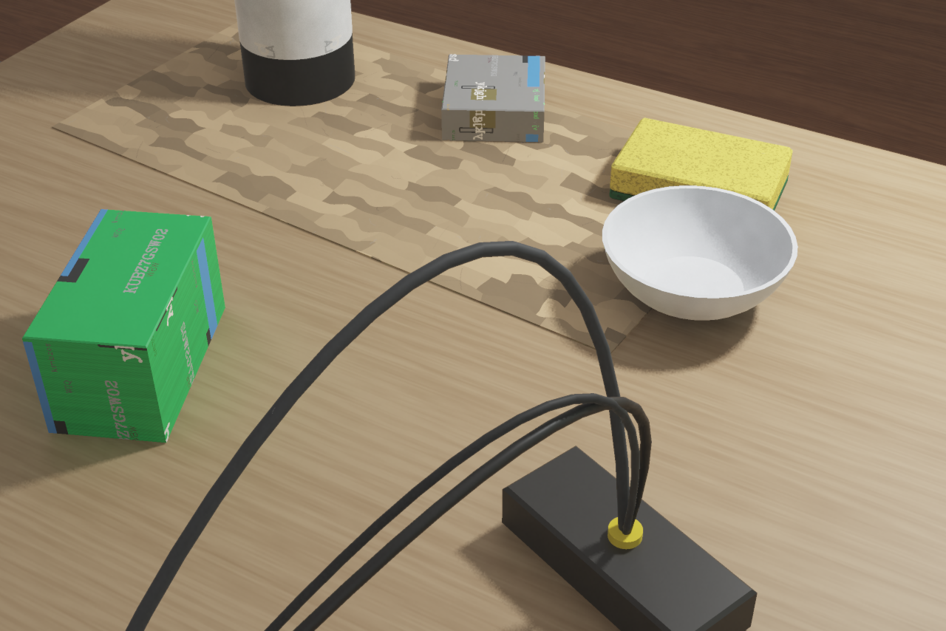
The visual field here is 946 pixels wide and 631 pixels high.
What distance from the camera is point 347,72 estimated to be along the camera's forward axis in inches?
40.98

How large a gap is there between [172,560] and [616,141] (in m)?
0.591

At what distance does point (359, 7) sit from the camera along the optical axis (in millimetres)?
2957

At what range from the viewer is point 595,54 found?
2.777 metres

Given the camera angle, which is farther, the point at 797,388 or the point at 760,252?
the point at 760,252

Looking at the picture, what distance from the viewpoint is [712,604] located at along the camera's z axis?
614 mm

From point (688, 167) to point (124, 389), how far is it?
0.410 metres

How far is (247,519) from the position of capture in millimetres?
696

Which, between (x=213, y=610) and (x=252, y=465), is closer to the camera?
(x=213, y=610)

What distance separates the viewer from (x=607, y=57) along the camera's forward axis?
108.92 inches

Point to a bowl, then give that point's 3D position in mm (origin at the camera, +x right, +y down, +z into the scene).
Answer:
(698, 250), at (147, -42, 866)

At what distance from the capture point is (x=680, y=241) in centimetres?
86.8

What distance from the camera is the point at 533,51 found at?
2.789 metres

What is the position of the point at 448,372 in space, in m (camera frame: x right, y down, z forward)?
(-0.014, 0.034, 0.786)

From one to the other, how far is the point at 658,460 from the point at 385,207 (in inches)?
11.62

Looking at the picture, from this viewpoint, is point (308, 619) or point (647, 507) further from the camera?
point (647, 507)

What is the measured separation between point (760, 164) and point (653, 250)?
0.364 feet

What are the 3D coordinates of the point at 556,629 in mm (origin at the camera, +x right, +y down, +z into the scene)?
(40, 151, 639)
